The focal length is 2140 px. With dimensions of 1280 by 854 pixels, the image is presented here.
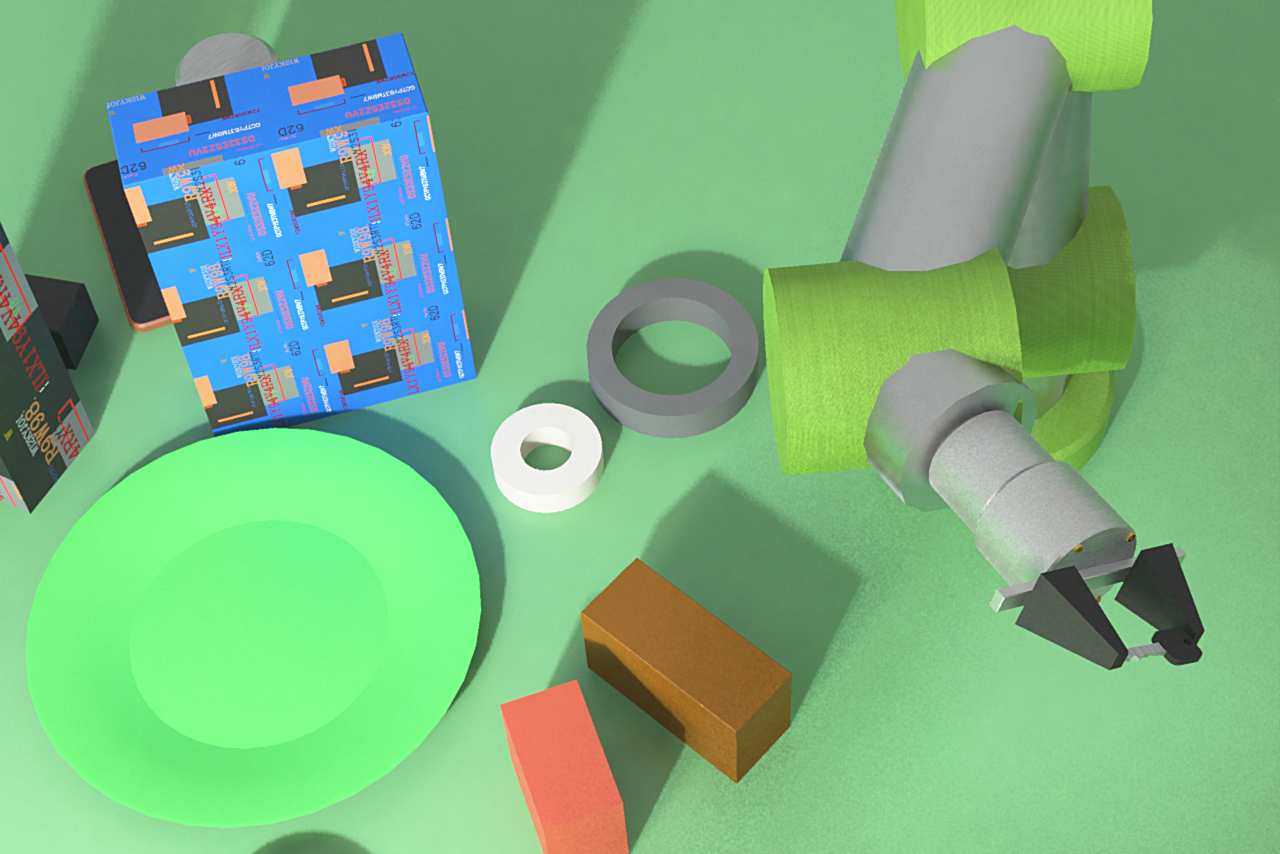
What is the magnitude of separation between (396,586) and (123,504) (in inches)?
6.95

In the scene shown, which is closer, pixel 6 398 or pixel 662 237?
pixel 6 398

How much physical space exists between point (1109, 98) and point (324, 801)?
28.30 inches

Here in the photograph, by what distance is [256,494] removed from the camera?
130.3 centimetres

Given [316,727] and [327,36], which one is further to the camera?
[327,36]

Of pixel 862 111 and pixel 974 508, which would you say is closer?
pixel 974 508

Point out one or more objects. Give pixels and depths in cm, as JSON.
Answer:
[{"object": "block", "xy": [564, 773], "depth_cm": 112.3}, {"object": "key", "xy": [1169, 647], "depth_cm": 96.6}]

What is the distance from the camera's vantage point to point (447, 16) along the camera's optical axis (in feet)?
5.056

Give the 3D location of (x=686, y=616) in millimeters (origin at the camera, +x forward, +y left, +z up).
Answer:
(1179, -26, -104)

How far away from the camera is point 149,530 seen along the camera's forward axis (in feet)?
4.232

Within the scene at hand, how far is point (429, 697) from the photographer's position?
121.0 cm

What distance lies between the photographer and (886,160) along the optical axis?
1.099m

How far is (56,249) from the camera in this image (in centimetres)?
143.3

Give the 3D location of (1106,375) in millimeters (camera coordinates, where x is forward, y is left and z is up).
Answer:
(1294, -282, 31)

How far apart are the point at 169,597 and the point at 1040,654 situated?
51.1cm

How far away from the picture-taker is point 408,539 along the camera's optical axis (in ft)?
4.189

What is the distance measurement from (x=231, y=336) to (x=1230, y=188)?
2.163ft

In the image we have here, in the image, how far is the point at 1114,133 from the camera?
1450mm
